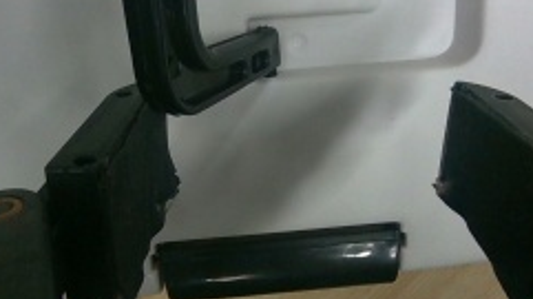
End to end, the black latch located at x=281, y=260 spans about 7 centimeters.
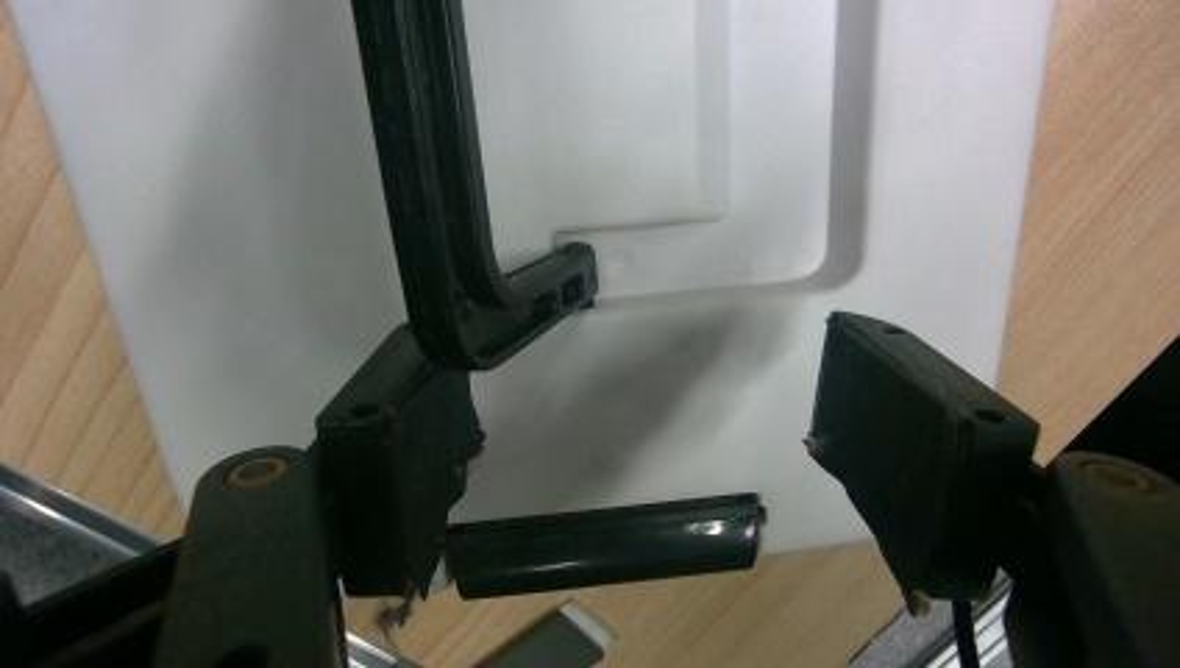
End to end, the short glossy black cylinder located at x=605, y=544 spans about 7 centimeters.
